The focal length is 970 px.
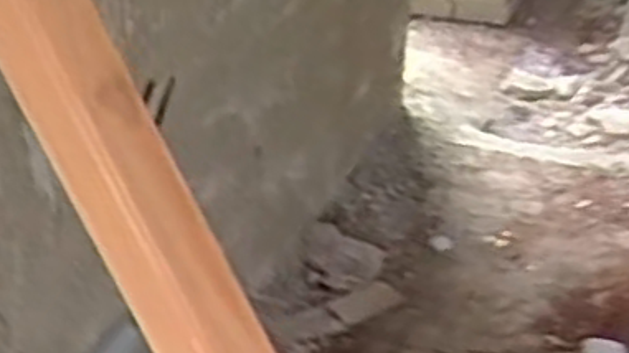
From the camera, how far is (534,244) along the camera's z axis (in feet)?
8.157

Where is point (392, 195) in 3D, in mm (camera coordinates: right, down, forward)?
(202, 54, 2641)

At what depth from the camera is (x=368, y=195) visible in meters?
2.621

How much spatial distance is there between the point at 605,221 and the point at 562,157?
388 mm

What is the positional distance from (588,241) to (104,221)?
1952mm

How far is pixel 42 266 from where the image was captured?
1.464 meters

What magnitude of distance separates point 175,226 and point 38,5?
0.171 meters

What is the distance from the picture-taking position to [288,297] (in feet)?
7.491

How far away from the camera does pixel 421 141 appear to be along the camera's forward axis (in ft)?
9.701

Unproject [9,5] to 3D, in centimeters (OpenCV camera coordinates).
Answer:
(-20.3, -11.4, 63.9)

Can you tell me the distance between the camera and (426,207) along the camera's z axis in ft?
8.665

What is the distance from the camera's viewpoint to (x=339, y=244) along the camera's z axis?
2.425 meters

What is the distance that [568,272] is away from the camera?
7.666ft

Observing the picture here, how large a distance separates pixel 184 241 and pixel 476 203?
208.4cm

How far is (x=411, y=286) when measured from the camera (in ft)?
7.792

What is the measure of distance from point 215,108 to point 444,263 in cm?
81.7

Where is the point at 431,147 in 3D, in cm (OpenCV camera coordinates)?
(33.7, -8.0, 294.2)

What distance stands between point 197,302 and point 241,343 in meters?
0.044
